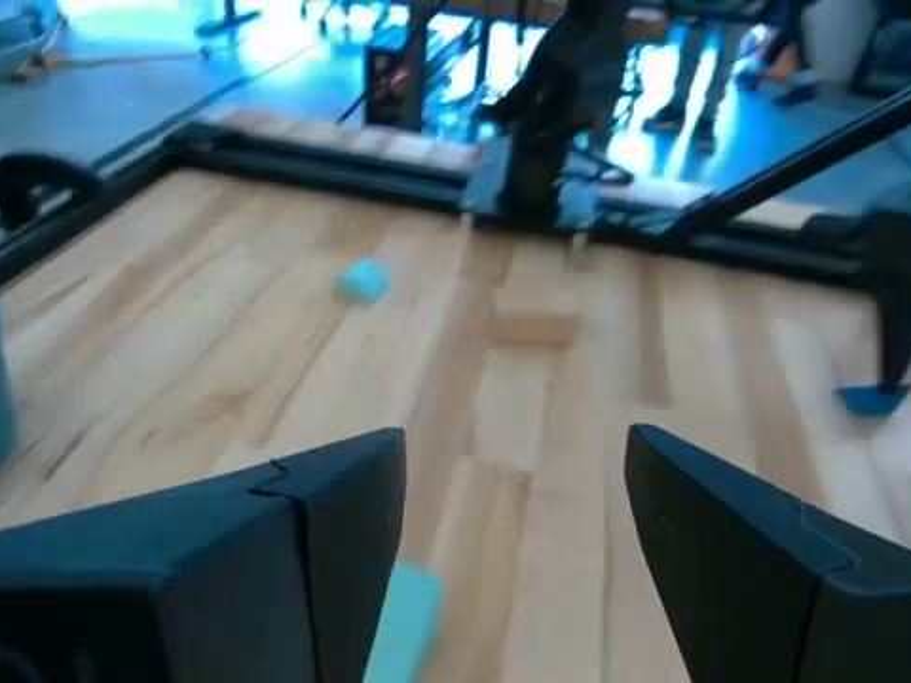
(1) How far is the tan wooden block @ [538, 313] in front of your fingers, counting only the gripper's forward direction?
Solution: about 33.7cm
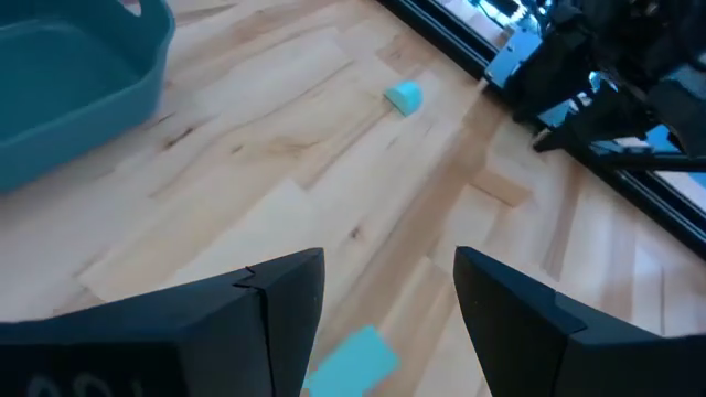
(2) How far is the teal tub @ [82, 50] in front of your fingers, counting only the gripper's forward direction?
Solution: about 20.4cm
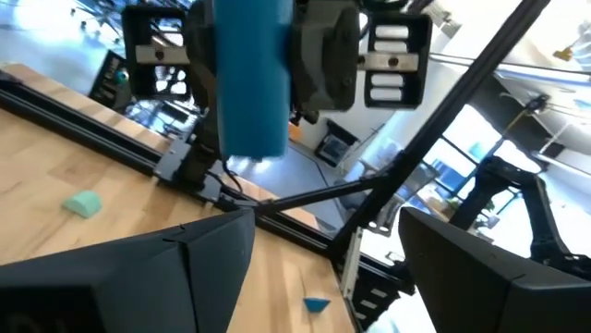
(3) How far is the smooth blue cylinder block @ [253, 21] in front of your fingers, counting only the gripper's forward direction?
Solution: about 1.7cm
